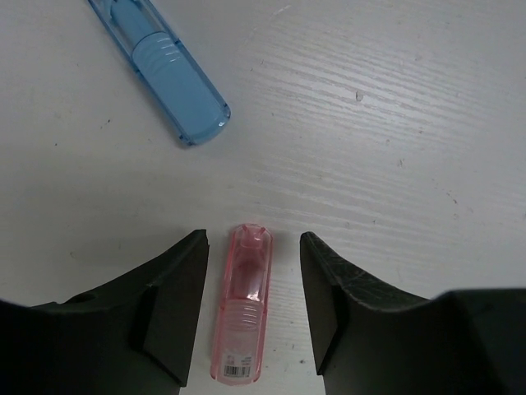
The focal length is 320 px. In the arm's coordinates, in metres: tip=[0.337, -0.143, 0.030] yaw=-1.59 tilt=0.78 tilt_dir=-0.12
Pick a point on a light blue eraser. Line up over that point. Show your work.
Light blue eraser: at (198, 111)
Where the gripper would land: (251, 232)
Error right in the image ≈ -0.023 m
Error up in the image ≈ 0.057 m
Image right, in the arm's axes = (cos(yaw), sin(yaw)) = (cos(-1.59), sin(-1.59)) = (-0.019, -1.000)
Image up, in the arm's axes = (-sin(yaw), cos(yaw)) = (1.000, -0.019)
Move = error right * image right + error up * image up = -0.023 * (-0.019, -1.000) + 0.057 * (1.000, -0.019) = (0.057, 0.022) m
Goal = tip + move = (0.337, -0.143) + (0.057, 0.022) = (0.394, -0.121) m
Distance to move = sqrt(0.057^2 + 0.022^2) = 0.061 m
Lined up before moving (within 0.02 m)? 0.061 >= 0.02, so no
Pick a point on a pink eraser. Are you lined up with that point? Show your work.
Pink eraser: at (242, 318)
Where the gripper would land: (251, 232)
Error right in the image ≈ -0.005 m
Error up in the image ≈ -0.043 m
Image right, in the arm's axes = (cos(yaw), sin(yaw)) = (cos(-1.59), sin(-1.59)) = (-0.019, -1.000)
Image up, in the arm's axes = (-sin(yaw), cos(yaw)) = (1.000, -0.019)
Move = error right * image right + error up * image up = -0.005 * (-0.019, -1.000) + (-0.043) * (1.000, -0.019) = (-0.043, 0.006) m
Goal = tip + move = (0.337, -0.143) + (-0.043, 0.006) = (0.294, -0.137) m
Distance to move = sqrt((-0.043)^2 + 0.006^2) = 0.043 m
Lined up (within 0.02 m)? 0.043 >= 0.02, so no
